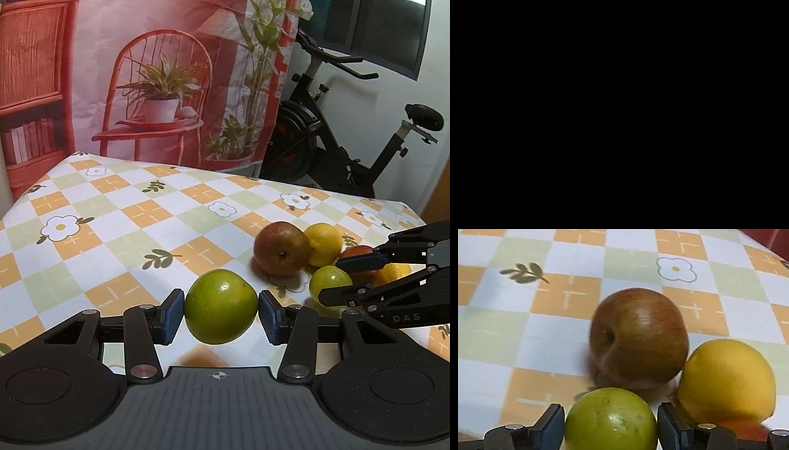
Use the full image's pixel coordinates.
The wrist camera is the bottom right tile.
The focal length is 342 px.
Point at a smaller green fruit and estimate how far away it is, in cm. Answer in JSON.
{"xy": [611, 437], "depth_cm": 13.2}
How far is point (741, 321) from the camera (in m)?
0.286
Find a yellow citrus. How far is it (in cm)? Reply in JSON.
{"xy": [725, 380], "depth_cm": 18.1}
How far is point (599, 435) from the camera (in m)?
0.132
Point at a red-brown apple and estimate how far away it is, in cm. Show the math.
Location: (638, 337)
Edge pixels: (589, 332), (688, 351)
Span in pixels = sqrt((688 - 589)^2 + (351 - 332)^2) = 101 px
Real span ≈ 6.3 cm
Distance = focal length * real span / span in pixels = 342 * 6.3 / 101 = 21.3 cm
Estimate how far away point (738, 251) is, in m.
0.372
